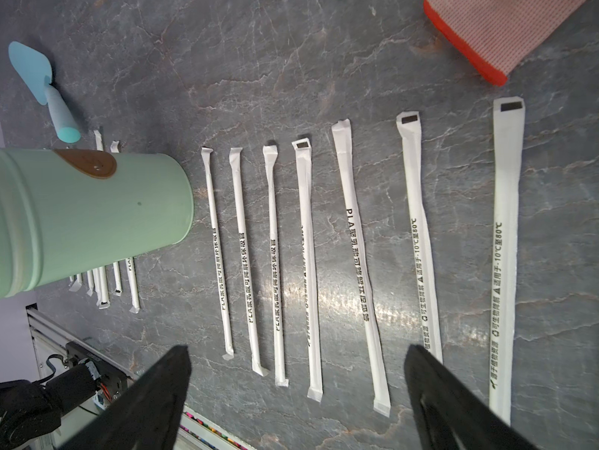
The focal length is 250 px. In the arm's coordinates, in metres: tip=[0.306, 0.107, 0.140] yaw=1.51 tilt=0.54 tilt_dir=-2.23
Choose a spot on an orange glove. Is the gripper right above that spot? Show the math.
Orange glove: at (497, 35)
Going straight down, the gripper lands at: (363, 262)
Error right in the picture ≈ 0.071 m
Error up in the picture ≈ 0.141 m
Picture right, in the arm's axes = (cos(yaw), sin(yaw)) = (cos(1.51), sin(1.51)) = (0.061, 0.998)
Picture up, in the arm's axes = (-sin(yaw), cos(yaw)) = (-0.998, 0.061)
Move = error right · picture right + error up · picture up = 0.071 · (0.061, 0.998) + 0.141 · (-0.998, 0.061) = (-0.136, 0.079) m
Target = tip + move = (0.306, 0.107) + (-0.136, 0.079) = (0.170, 0.186) m
Length of the move = √((-0.136)² + 0.079²) = 0.157 m
Lined up (within 0.02 m)? 0.157 ≥ 0.02, so no
